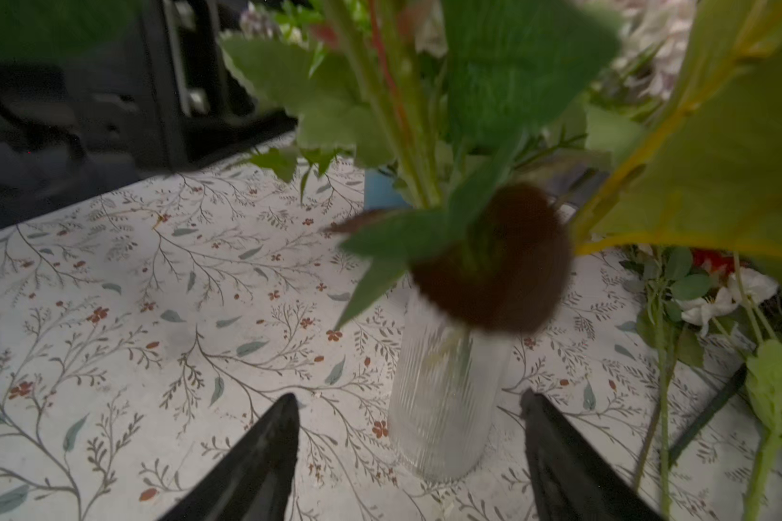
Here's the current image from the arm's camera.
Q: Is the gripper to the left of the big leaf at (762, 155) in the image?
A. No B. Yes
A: B
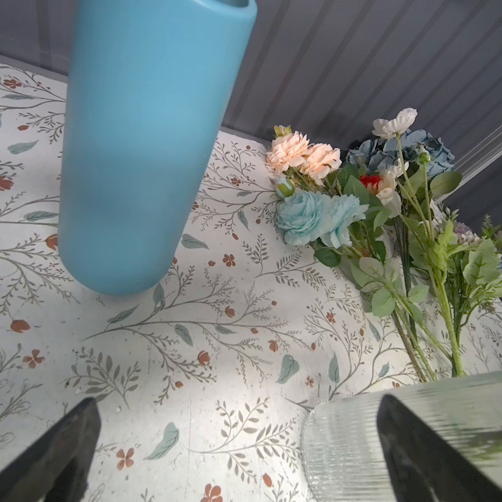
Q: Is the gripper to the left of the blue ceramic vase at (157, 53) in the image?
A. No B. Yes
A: A
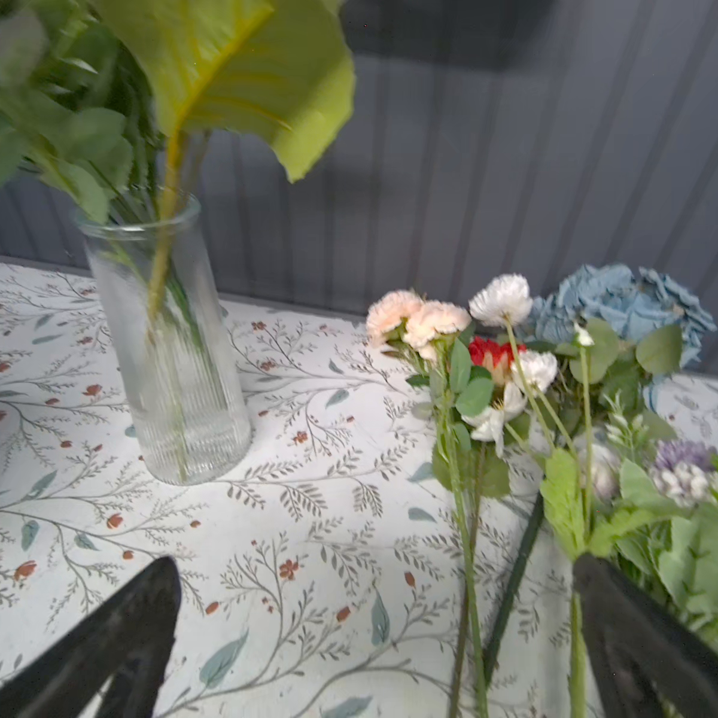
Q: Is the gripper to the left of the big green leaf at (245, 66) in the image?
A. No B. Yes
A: A
